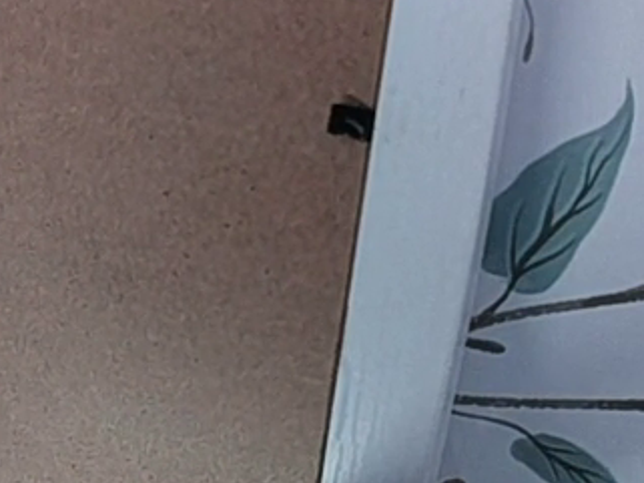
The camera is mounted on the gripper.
Q: the camera and the spot at (235, 267) more than 19cm apart? True or false?
A: False
Q: Camera distance of the spot at (199, 107), in centimetres?
A: It's 10.4cm away.
Q: What's the distance to the spot at (322, 139) from the camera position, in centimetres?
A: Approximately 9.8cm.
Q: Please estimate how far the spot at (51, 121) lies from the spot at (123, 27). (in centimetres)
A: roughly 2.2cm
Q: At what distance from the camera does the spot at (143, 49) appear, in centimetres?
A: Roughly 10.6cm from the viewpoint.
Q: Please verify whether the lens is less than 5.2cm from the spot at (123, 27). True or false?
A: False
